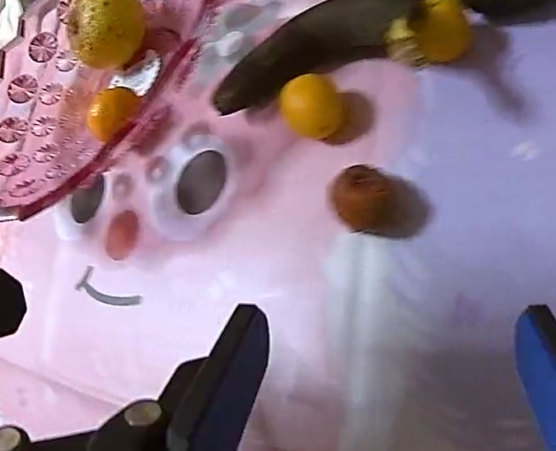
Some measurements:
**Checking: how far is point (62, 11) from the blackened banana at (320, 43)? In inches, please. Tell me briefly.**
Estimated: 11.2 in.

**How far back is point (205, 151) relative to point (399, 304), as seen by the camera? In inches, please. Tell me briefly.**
Point (205, 151) is farther by 3.6 in.

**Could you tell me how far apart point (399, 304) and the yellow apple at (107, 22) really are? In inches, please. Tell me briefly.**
Best guess: 11.3 in.

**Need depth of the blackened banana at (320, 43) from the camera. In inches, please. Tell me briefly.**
Roughly 10.4 in.

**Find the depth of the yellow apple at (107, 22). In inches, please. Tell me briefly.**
Roughly 13.4 in.

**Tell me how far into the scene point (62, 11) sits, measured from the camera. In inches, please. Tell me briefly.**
16.0 in.

